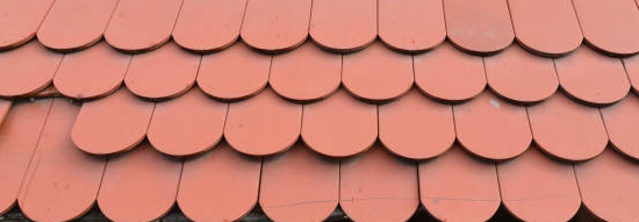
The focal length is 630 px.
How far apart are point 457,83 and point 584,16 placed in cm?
41

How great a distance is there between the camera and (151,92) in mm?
1603

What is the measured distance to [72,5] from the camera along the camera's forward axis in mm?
1795

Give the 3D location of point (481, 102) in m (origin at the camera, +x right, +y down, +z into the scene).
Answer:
(0.40, -0.02, 1.56)

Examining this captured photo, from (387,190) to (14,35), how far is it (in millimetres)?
1098

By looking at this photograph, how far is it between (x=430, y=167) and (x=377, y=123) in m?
0.17

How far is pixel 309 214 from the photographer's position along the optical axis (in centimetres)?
147

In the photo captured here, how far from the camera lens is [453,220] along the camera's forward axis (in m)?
1.45

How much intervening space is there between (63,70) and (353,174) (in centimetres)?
82

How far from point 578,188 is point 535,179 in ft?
0.33

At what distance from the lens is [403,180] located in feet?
4.92

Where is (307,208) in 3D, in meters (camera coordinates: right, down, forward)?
(-0.03, 0.23, 1.47)

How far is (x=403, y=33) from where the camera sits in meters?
1.64

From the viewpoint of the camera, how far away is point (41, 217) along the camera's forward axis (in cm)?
151

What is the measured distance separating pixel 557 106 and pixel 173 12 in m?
1.04

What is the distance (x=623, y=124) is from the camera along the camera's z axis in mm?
1514

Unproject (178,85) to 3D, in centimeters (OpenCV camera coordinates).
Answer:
(-36, -7, 161)

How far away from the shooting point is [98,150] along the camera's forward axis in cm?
154
